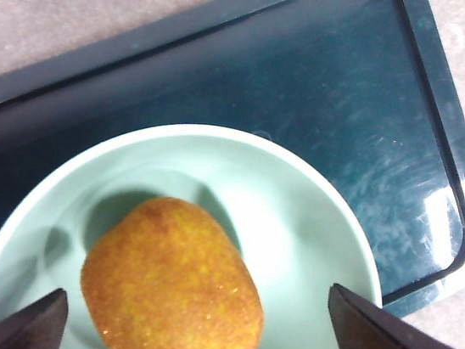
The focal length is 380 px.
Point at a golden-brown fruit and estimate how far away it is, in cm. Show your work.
Pixel: (170, 292)
Opposite edges: (107, 344), (239, 256)
Size in the image = √((239 - 107)² + (344 - 256)²) = 159 px
Actual size ≈ 5.4 cm
Distance from the camera = focal length × actual size / size in the image = 380 × 5.4 / 159 = 12.9 cm
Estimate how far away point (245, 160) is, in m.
0.136
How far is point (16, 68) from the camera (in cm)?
16.1
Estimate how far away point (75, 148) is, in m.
0.163
